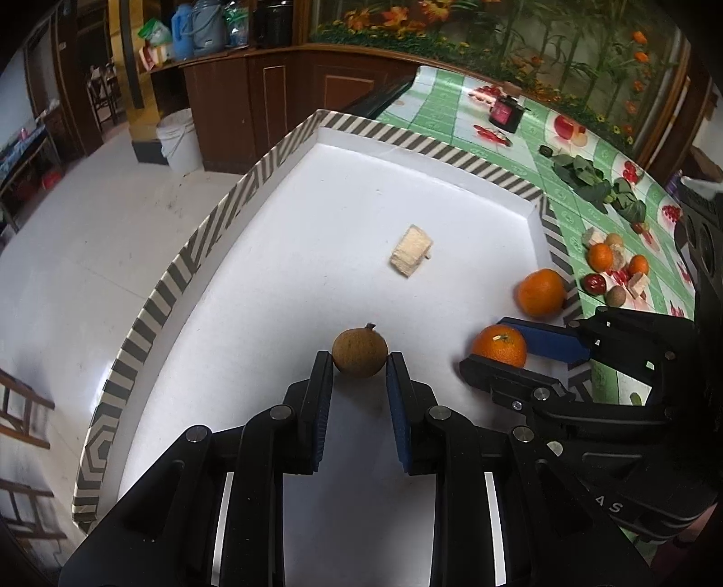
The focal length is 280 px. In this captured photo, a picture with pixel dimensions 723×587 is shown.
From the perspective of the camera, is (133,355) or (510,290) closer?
(133,355)

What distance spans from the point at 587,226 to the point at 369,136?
287 millimetres

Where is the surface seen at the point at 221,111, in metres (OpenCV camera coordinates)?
(-0.691, -0.928, 1.056)

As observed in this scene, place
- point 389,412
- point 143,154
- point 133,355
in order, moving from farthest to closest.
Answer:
point 143,154, point 389,412, point 133,355

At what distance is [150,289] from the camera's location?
95.9cm

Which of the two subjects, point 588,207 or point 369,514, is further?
point 588,207

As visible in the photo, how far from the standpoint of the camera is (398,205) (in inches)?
8.01

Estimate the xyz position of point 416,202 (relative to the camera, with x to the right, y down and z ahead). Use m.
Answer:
(0.046, -0.074, 0.209)

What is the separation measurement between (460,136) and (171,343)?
1.306 feet

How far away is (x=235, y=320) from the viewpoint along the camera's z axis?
13.6 centimetres

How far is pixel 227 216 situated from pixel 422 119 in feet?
1.087

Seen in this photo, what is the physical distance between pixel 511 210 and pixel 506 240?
49 mm

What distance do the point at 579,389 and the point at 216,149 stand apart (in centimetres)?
170.9

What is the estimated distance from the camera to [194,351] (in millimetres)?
122

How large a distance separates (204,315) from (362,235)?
4.31 inches

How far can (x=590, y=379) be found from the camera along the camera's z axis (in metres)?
0.109

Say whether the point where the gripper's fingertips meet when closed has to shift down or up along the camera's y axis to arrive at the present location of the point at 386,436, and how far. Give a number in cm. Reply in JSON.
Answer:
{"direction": "down", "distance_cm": 3.2}

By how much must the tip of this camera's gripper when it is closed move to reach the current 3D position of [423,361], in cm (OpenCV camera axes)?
(3.4, 0.0, 1.1)

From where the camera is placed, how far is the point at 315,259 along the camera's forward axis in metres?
0.165

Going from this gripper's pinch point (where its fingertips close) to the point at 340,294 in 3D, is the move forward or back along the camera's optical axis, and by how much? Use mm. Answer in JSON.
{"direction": "forward", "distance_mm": 24}

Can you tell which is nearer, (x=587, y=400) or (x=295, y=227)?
(x=587, y=400)

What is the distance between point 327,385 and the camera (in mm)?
101

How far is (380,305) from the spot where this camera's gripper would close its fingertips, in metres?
0.040

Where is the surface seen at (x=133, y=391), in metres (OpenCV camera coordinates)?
(-0.099, 0.042, 0.088)

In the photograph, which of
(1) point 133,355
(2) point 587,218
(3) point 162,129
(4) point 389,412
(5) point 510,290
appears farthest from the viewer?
(3) point 162,129

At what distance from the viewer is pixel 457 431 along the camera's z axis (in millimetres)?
69

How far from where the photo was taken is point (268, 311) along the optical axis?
142 millimetres
